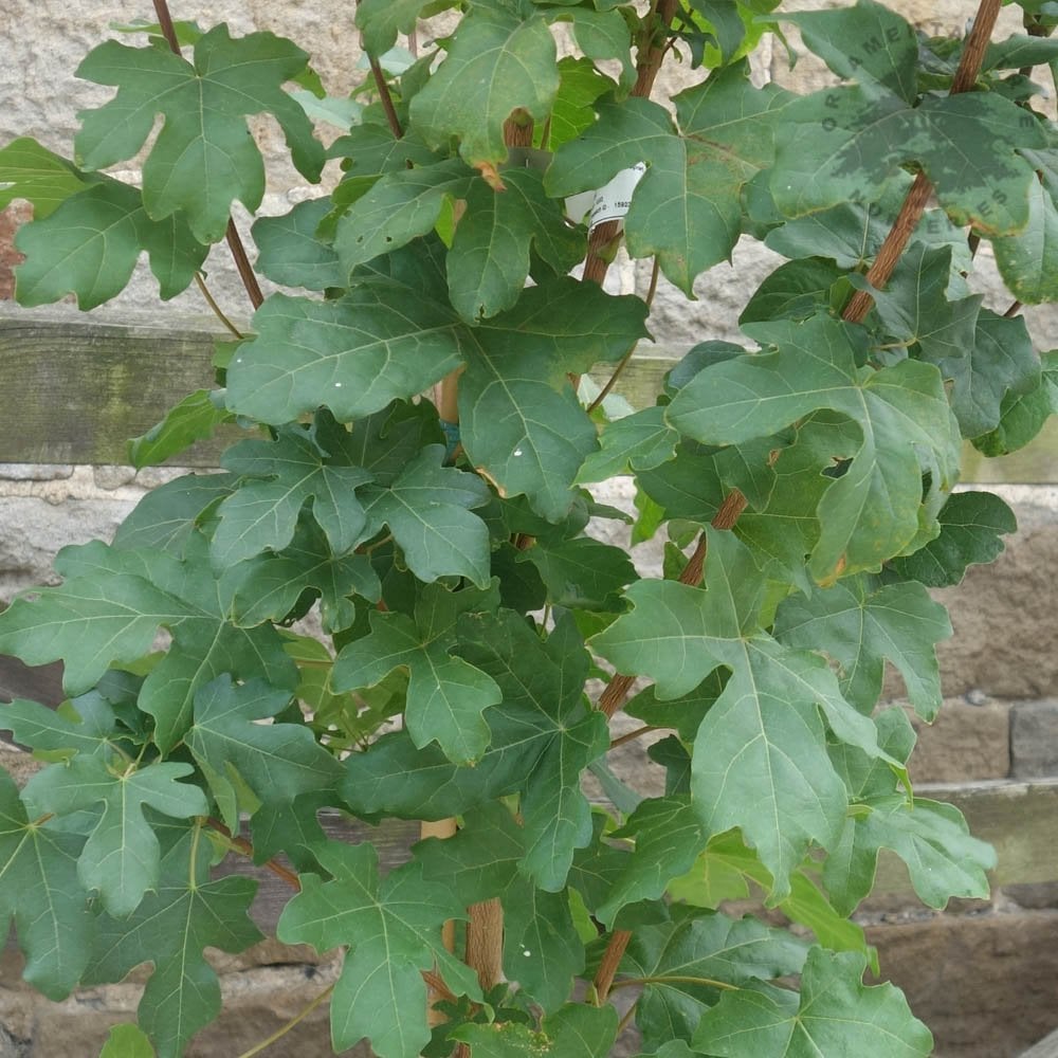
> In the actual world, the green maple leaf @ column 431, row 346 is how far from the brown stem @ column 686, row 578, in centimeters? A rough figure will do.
12 cm
